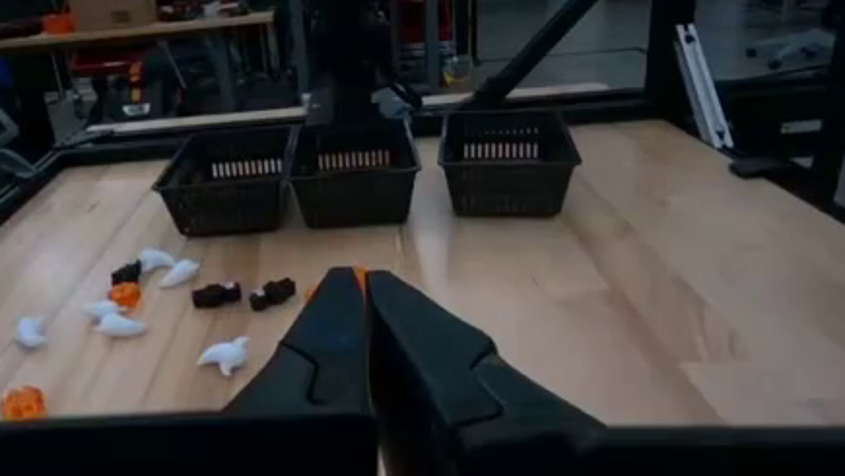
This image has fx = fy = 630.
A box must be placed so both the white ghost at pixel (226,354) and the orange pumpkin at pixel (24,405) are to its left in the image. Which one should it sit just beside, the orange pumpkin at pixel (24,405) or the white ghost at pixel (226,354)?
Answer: The white ghost.
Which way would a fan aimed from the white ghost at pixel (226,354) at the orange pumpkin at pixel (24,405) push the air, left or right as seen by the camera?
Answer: Left.
